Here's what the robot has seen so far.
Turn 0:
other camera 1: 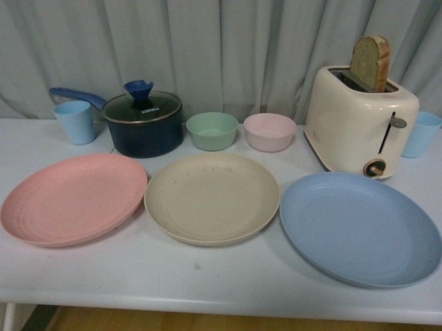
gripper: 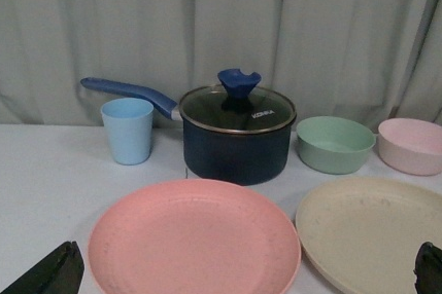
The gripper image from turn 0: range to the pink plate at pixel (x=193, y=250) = 472mm.
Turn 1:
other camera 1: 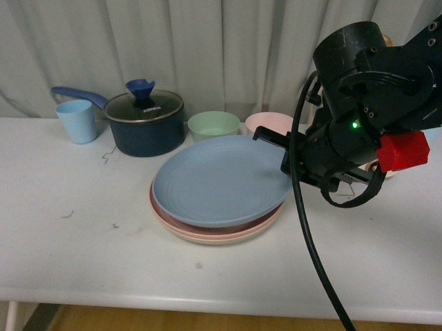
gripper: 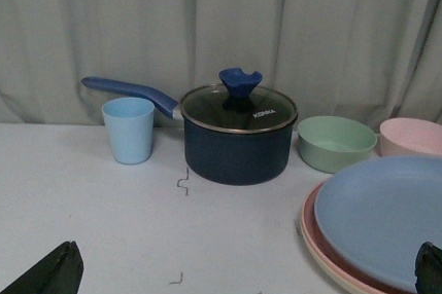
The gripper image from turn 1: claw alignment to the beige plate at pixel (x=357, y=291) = Right 139mm, then down 234mm.
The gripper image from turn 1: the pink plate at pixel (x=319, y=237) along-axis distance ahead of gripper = 275mm.
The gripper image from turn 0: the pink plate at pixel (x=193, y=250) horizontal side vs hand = Left.
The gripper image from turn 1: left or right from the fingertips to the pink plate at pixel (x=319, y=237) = Right.
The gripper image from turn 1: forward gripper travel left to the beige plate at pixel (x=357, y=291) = 196mm.
